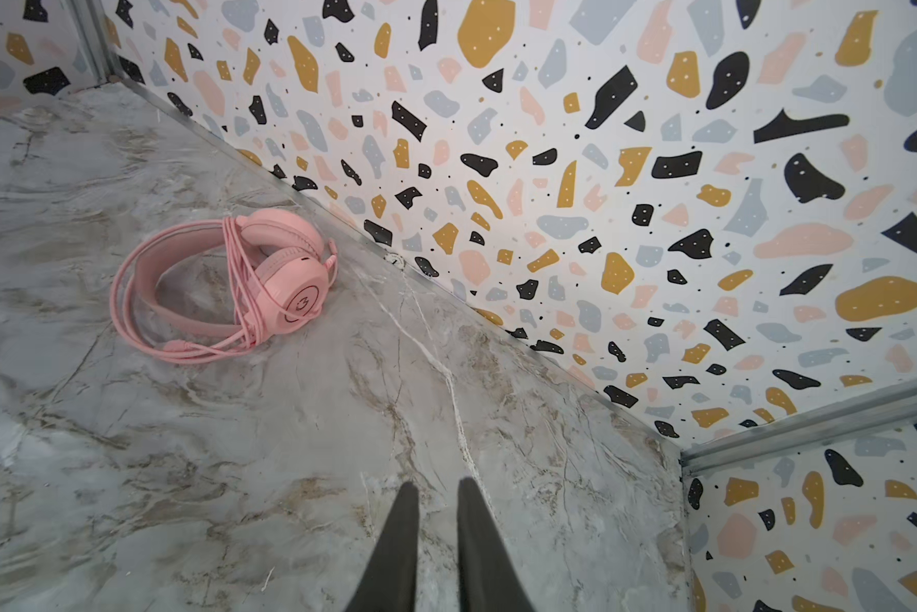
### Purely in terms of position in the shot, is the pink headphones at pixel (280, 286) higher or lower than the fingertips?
Higher.

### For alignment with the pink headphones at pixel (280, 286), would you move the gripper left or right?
Left.

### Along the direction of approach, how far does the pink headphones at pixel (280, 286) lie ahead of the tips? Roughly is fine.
11 inches.

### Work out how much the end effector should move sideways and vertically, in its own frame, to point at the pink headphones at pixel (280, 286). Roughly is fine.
7 inches left, 3 inches down.

